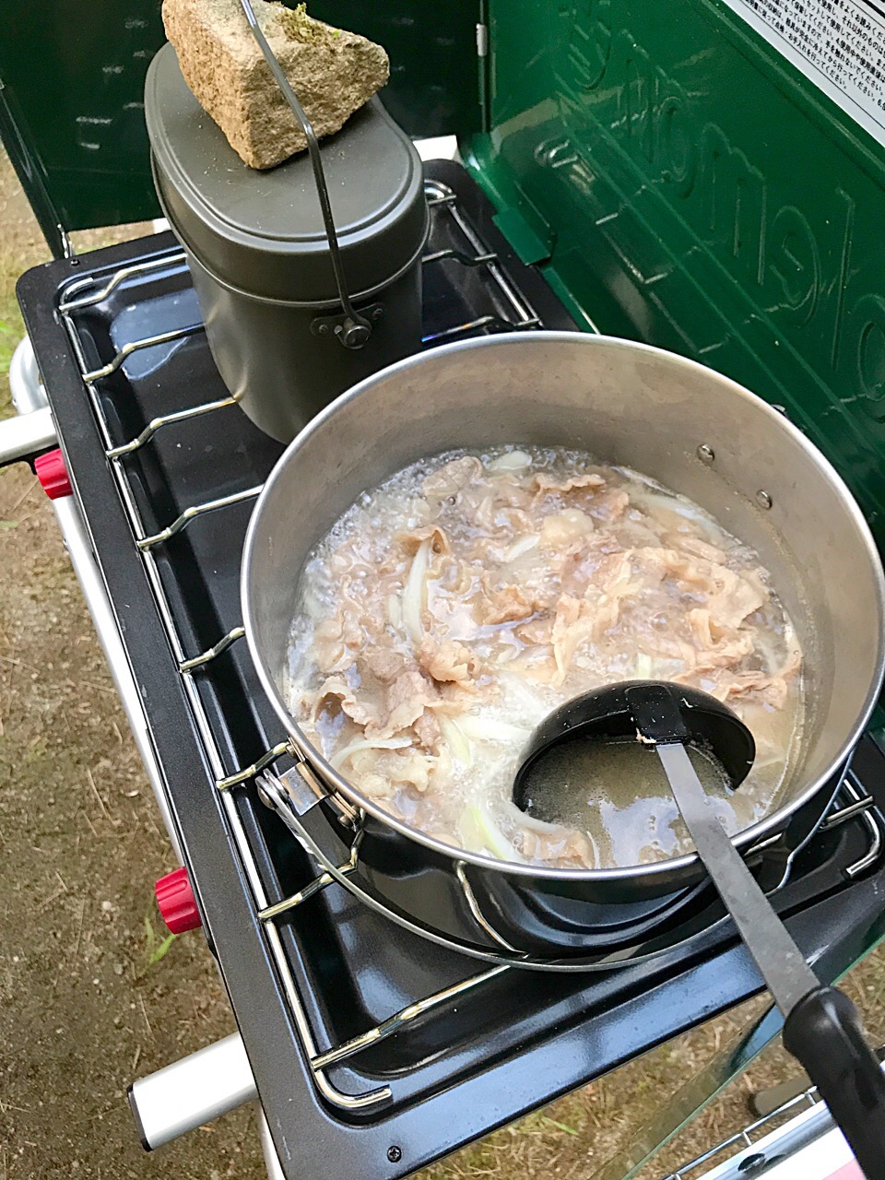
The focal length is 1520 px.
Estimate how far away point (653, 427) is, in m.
0.831
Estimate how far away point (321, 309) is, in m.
0.810
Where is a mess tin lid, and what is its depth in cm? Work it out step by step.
Pixel: (285, 198)
Endpoints: (152, 154), (421, 243)
Apparent size = sqrt((421 - 152)**2 + (243 - 154)**2) = 283 px
Real size ~ 15.0 cm
Depth = focal length * real size / apparent size = 1520 * 15.0 / 283 = 80.6 cm
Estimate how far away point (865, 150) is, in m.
0.706
